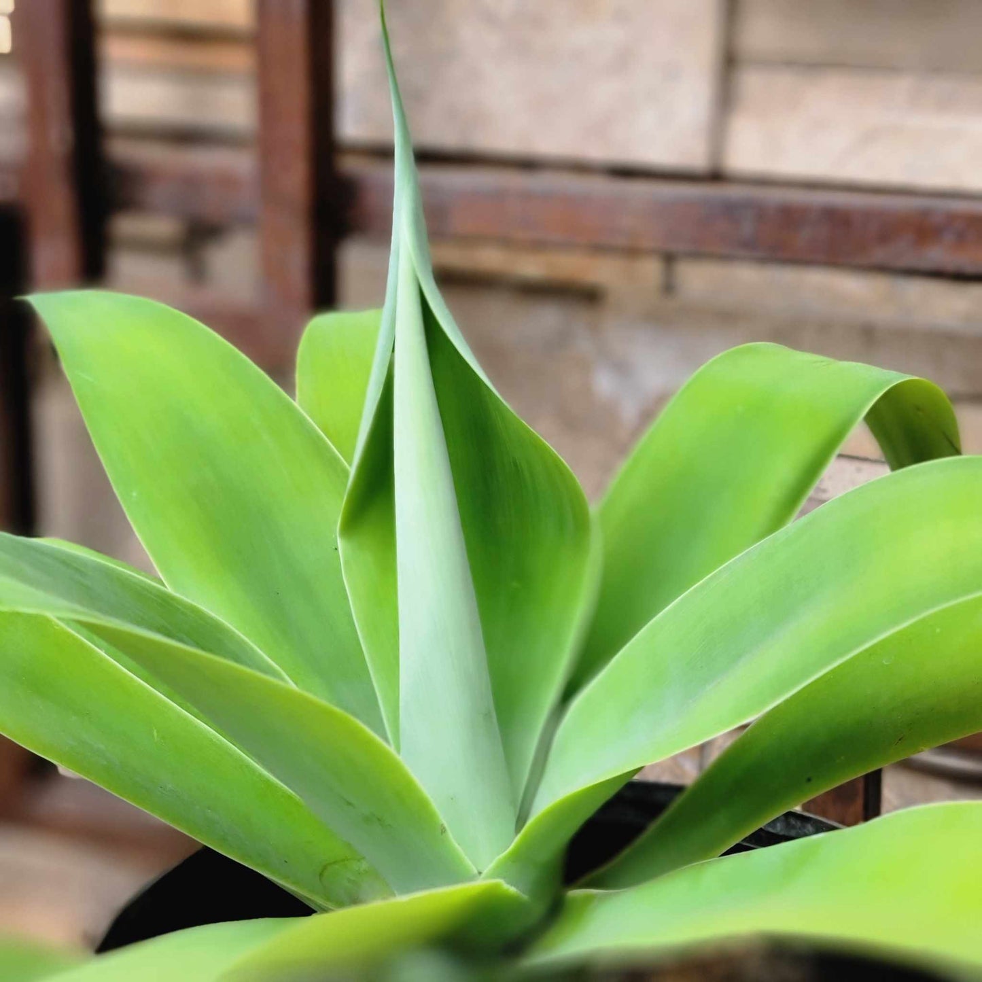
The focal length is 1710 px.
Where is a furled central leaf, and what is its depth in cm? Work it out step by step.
Location: (454, 552)
Opposite edges: (396, 92), (496, 852)
Span in pixels = sqrt((496 - 396)^2 + (852 - 92)^2) = 767 px
Actual span ≈ 26.2 cm
Distance = focal length * actual span / span in pixels = 1710 * 26.2 / 767 = 58.4 cm
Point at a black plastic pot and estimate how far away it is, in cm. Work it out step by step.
Location: (265, 900)
Opposite edges: (118, 915), (830, 826)
Span in pixels = sqrt((830 - 118)^2 + (915 - 826)^2) = 718 px
Actual span ≈ 26.7 cm
Distance = focal length * actual span / span in pixels = 1710 * 26.7 / 718 = 63.6 cm
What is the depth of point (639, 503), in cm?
65.4
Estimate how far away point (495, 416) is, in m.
0.587
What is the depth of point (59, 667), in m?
0.568
